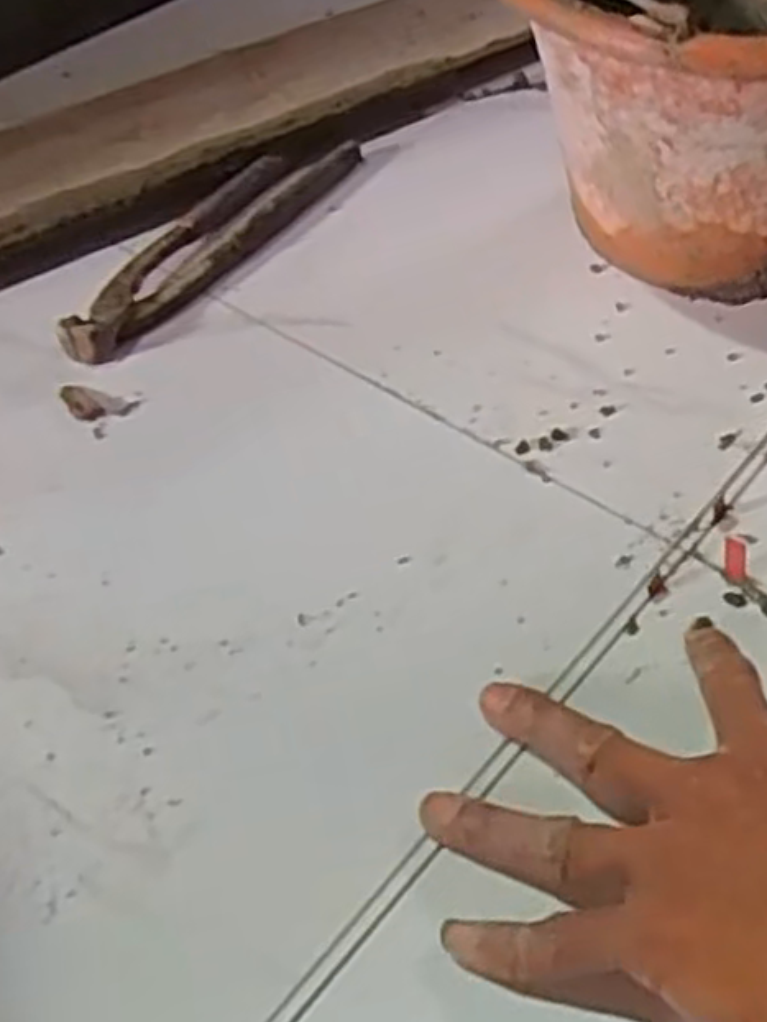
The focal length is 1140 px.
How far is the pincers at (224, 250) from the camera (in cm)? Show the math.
Edge pixels: (70, 358), (354, 142)
True span ≈ 19.9 cm
Apparent span = sqrt((354 - 70)^2 + (358 - 142)^2) = 357 px
Depth = focal length * true span / apparent span = 1140 * 19.9 / 357 = 63.5 cm
